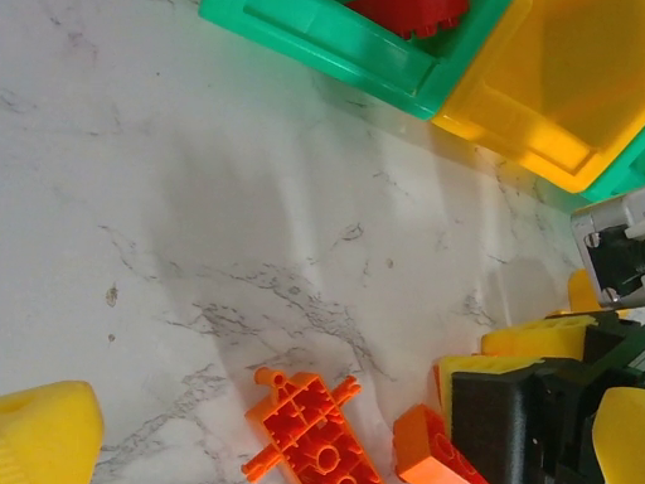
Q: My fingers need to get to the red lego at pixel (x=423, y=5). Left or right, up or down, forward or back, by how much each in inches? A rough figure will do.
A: 1 inch right, 2 inches up, 7 inches forward
